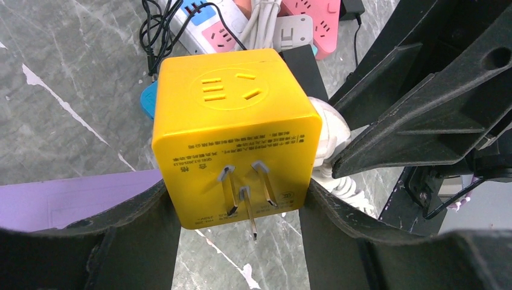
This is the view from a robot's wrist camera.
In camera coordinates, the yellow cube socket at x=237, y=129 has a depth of 8.6 cm.
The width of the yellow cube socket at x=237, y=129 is 5.8 cm.
